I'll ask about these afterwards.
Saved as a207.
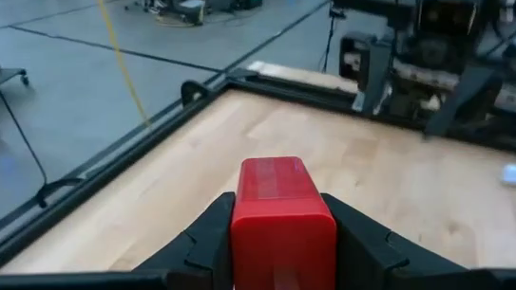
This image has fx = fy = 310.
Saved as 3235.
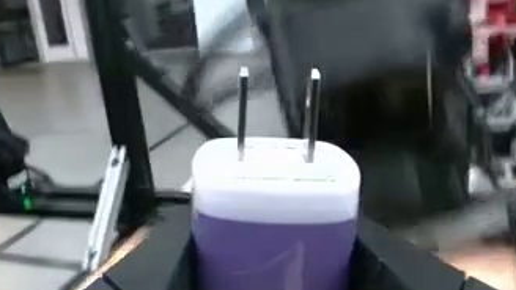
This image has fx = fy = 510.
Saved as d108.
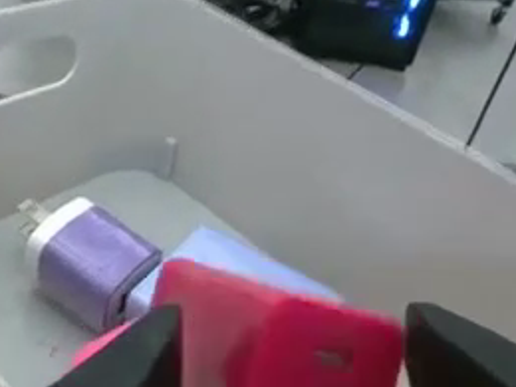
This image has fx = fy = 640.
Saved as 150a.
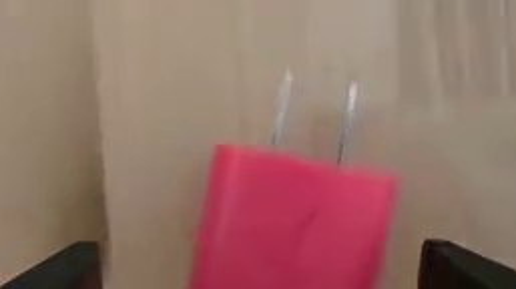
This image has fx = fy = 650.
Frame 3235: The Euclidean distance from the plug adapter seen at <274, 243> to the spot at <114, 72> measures 54 centimetres.
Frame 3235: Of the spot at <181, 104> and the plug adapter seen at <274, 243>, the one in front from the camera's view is the plug adapter seen at <274, 243>.
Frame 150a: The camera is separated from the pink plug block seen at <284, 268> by 11 centimetres.
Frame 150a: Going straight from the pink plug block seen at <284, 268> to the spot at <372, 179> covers 2 centimetres.
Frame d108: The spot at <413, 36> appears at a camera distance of 240 centimetres.
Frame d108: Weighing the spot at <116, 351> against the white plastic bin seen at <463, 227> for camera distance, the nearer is the spot at <116, 351>.
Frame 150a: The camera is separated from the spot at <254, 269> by 11 centimetres.
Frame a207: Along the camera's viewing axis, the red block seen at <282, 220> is 8 centimetres out.
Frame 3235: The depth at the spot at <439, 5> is 16 centimetres.
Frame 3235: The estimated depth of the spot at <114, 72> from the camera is 59 centimetres.
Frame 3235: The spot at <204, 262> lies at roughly 9 centimetres from the camera.
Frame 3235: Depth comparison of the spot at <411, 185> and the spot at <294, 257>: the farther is the spot at <411, 185>.
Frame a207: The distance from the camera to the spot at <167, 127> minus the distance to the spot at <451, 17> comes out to 28 centimetres.
